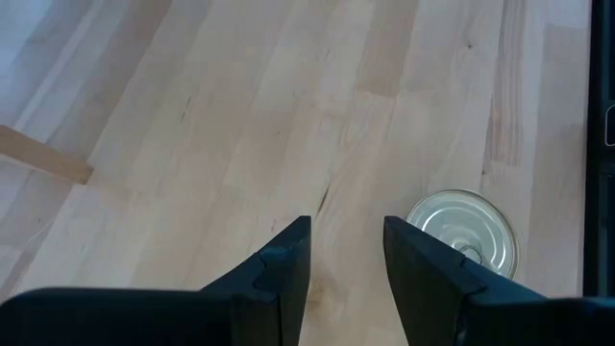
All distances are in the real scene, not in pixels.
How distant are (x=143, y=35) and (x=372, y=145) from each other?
28.5 cm

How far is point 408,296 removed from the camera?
0.267 feet

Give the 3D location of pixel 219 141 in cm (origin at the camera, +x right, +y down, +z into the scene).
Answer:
(-8.9, -3.4, 30.8)

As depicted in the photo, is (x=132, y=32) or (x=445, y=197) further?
(x=132, y=32)

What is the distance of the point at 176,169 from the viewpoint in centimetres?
30.0

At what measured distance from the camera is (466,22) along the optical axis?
0.344 meters

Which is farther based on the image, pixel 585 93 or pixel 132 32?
pixel 132 32

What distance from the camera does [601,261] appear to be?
263 millimetres

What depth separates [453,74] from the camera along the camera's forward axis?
0.324 meters

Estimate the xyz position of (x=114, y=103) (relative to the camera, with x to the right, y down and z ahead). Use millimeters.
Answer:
(-205, -76, 324)

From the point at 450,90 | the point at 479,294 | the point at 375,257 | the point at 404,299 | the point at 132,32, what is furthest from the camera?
the point at 132,32

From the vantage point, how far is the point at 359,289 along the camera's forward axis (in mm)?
263

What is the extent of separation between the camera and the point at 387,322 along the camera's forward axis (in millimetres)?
255

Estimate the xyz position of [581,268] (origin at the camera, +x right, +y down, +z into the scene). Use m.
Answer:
(0.234, 0.080, 0.265)

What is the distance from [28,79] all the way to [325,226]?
35.7 cm

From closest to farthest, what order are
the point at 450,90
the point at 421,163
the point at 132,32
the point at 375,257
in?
the point at 375,257
the point at 421,163
the point at 450,90
the point at 132,32

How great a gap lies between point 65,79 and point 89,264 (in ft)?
0.673

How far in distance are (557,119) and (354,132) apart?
20.4 centimetres

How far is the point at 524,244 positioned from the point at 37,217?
0.444 meters

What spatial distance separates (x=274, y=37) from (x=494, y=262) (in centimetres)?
30.3

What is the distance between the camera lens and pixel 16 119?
1.050ft

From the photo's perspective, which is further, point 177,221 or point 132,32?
point 132,32

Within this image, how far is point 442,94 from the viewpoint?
1.042 ft
